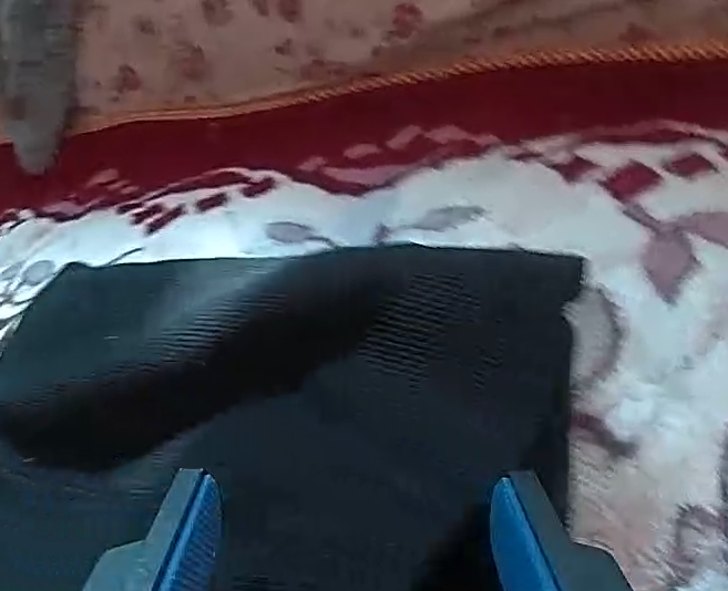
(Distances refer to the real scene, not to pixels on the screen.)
distance from the spot at (81, 364) to the spot at (49, 165): 0.431 m
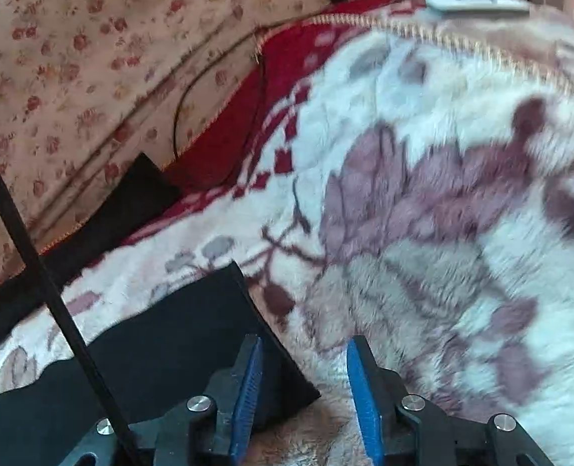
distance from the spot at (414, 137) to the spot at (211, 398): 0.161 m
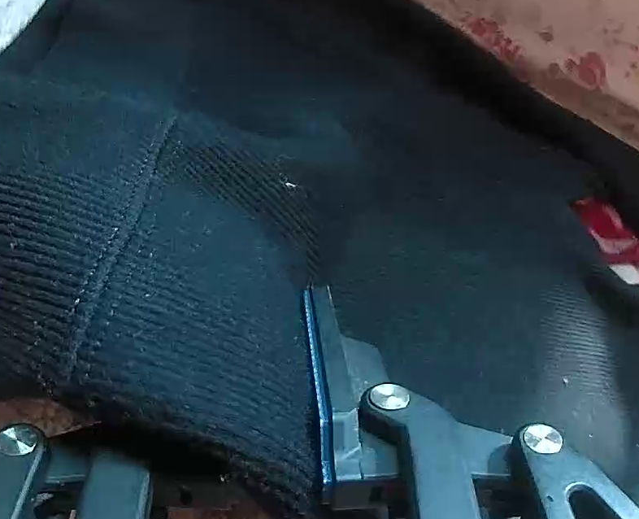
distance from the spot at (611, 238) to the spot at (638, 331): 0.082 m
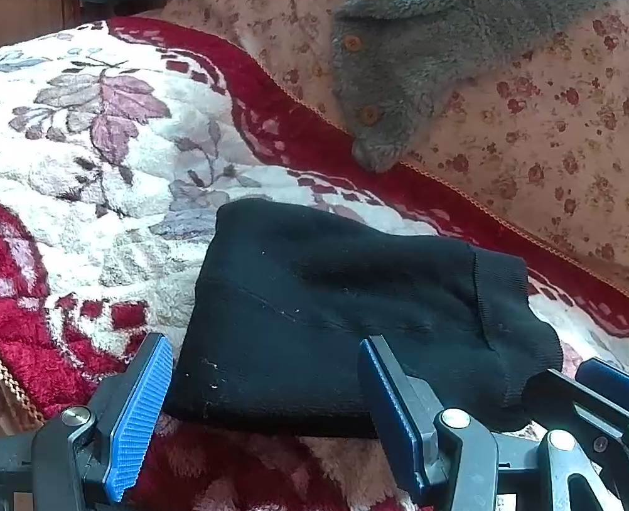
distance from the spot at (342, 346) to the spot at (297, 288): 0.045 m
